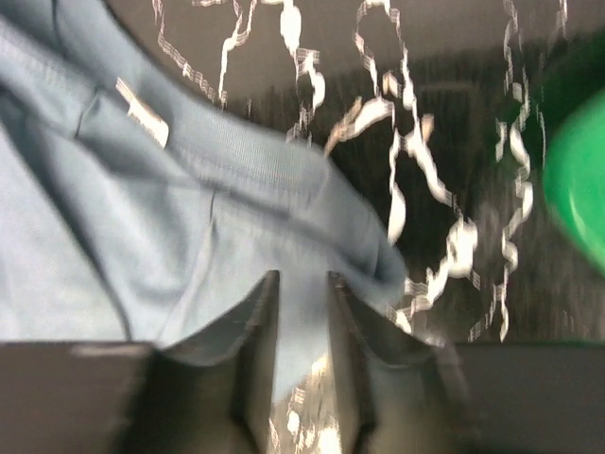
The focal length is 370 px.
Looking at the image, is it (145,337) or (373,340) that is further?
(145,337)

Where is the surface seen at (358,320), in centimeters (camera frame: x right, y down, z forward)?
(1.3, 2.3, 9.4)

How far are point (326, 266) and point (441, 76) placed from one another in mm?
86

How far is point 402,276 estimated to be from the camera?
15.5cm

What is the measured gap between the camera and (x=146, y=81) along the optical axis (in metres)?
0.169

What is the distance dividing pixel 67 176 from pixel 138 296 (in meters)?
0.070

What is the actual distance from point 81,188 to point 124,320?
0.246ft

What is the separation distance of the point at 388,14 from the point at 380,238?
84mm

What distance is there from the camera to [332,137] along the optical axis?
15.2 cm

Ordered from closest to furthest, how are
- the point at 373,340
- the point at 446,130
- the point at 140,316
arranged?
the point at 373,340 < the point at 446,130 < the point at 140,316

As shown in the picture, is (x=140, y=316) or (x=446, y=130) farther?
(x=140, y=316)

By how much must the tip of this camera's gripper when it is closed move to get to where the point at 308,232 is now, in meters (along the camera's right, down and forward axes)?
(0.003, -0.019, 0.008)

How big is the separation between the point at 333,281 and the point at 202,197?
7.5cm

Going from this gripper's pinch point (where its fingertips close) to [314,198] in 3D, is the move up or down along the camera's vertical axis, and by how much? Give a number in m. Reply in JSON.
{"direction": "up", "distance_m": 0.033}

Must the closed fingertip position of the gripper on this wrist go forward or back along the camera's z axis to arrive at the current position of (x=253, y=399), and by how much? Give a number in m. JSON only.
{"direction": "back", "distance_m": 0.069}

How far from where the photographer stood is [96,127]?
0.174 metres

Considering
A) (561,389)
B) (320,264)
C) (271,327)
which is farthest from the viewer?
(320,264)

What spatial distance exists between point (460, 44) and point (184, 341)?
13.0cm

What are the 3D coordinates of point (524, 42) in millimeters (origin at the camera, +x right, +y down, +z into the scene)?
(73, -64, 123)

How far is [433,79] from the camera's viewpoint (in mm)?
135

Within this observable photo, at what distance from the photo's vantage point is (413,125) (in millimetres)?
141

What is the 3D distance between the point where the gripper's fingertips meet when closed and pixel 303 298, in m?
0.021

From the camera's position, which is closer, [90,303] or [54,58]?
[54,58]

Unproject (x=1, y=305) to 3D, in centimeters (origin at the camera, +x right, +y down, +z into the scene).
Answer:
(-18.3, 4.5, 22.0)

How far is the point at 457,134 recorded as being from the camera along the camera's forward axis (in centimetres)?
13.8

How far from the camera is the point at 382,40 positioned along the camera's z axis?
5.36 inches

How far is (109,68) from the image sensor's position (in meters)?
0.170
